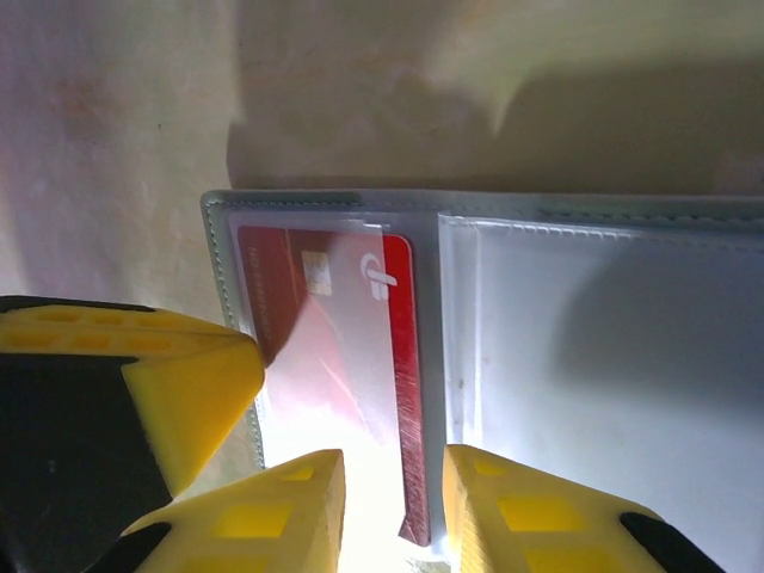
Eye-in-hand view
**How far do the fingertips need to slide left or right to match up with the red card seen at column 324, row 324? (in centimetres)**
left 1.7 cm

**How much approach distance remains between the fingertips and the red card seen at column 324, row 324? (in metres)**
0.034 m

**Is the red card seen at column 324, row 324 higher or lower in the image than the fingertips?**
higher

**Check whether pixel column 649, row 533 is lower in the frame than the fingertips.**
yes

